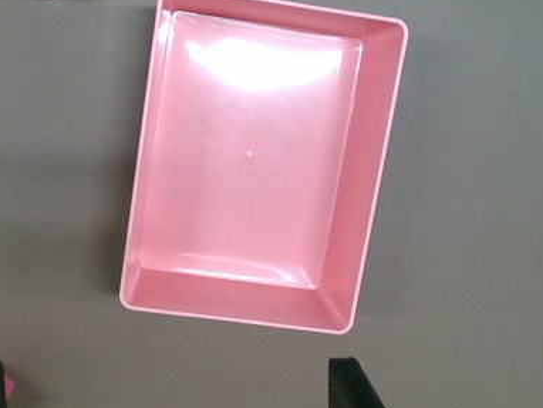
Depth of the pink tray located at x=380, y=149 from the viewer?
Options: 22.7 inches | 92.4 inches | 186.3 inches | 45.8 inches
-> 22.7 inches
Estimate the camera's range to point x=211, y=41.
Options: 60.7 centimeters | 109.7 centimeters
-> 60.7 centimeters
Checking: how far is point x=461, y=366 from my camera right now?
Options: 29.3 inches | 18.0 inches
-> 29.3 inches
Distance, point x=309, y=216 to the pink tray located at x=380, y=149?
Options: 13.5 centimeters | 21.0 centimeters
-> 13.5 centimeters
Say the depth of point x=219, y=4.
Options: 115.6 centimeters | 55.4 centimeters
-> 55.4 centimeters
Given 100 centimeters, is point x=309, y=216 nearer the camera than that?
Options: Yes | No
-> Yes
